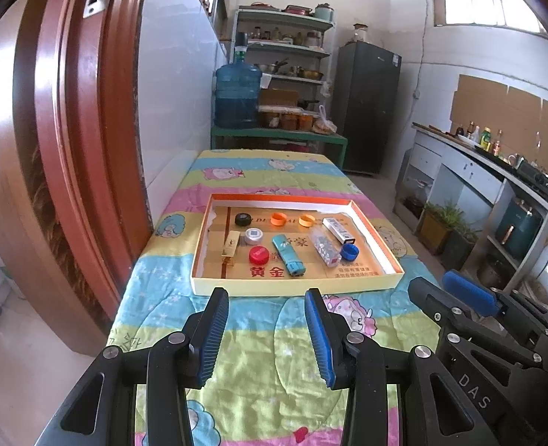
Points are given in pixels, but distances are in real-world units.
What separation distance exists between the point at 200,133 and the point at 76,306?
74.9 centimetres

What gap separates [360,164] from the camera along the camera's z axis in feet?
7.738

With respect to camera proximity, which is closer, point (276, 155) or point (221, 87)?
point (276, 155)

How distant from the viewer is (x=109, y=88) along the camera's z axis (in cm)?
19.0

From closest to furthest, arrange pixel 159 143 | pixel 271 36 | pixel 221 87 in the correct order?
pixel 159 143, pixel 221 87, pixel 271 36

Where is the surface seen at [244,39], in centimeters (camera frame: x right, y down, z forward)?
(-15.4, -102.9, 97.4)

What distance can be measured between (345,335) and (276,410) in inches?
6.20

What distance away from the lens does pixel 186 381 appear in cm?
5.9

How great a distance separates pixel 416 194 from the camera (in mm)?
1525

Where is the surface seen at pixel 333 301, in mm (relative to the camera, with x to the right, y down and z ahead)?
(77, 101, 280)

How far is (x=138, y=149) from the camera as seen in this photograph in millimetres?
302

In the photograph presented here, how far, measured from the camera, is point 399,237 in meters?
0.444

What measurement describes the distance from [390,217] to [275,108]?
1.181 m

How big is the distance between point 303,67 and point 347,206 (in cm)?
225.8

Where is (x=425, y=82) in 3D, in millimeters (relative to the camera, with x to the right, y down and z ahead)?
(1551, -1462, 1644)

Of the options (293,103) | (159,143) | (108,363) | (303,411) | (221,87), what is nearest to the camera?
(108,363)

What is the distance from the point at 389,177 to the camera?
242.0cm

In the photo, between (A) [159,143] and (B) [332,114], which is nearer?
(A) [159,143]

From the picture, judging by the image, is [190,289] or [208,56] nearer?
[190,289]

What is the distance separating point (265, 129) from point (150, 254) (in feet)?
3.665

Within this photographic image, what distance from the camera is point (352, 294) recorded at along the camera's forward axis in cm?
29.8

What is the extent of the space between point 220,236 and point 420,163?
159.2 cm

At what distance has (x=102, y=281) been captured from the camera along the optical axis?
318 mm
